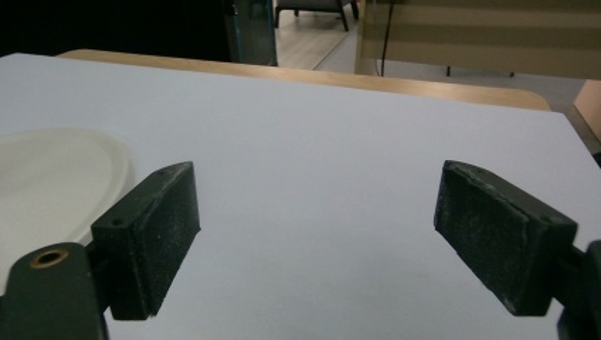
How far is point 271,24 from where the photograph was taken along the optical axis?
80.83 inches

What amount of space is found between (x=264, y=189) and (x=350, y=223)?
0.07 m

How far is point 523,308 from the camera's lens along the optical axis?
70 millimetres

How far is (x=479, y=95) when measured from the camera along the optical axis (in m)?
0.39

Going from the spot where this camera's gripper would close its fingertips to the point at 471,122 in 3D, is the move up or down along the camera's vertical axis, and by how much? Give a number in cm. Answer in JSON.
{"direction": "up", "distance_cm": 5.1}

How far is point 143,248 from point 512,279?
0.08 metres

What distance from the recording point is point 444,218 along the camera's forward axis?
9.7cm

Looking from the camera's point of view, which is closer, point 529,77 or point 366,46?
point 366,46

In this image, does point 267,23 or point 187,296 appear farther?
point 267,23

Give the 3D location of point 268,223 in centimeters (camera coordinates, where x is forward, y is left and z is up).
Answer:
(20.3, 2.1, -3.5)

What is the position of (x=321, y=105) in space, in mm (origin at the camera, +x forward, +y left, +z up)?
(333, -23, 69)

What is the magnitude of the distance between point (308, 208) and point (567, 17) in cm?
145.5

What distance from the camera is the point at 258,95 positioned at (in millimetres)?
360

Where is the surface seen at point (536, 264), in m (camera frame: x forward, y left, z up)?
(0.067, -0.051, -0.021)

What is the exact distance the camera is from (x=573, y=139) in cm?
26.4

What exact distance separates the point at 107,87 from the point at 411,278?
0.42m

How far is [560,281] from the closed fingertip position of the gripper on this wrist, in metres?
0.07

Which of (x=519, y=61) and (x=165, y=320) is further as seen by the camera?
(x=519, y=61)

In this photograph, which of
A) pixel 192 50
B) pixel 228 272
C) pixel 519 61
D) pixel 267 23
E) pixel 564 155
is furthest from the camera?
pixel 267 23

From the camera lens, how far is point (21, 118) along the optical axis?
340 mm

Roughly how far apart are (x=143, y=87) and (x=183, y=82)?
0.163ft

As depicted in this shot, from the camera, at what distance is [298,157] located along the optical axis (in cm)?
25.8

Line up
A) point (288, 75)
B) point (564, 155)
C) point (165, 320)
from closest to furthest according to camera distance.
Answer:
point (165, 320) → point (564, 155) → point (288, 75)

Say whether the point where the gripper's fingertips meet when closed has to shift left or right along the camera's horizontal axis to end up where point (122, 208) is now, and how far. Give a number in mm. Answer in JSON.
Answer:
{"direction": "left", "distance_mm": 50}

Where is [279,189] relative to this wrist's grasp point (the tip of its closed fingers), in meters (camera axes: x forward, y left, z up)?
(0.116, 0.024, -0.008)

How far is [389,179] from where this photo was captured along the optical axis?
0.761ft

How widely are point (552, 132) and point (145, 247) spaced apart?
334 mm
